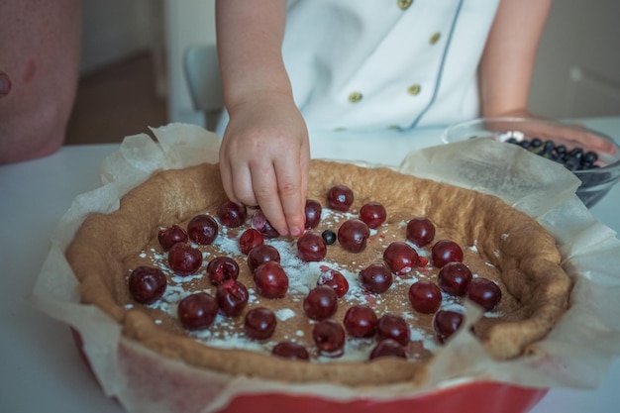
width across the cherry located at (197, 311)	20 millimeters
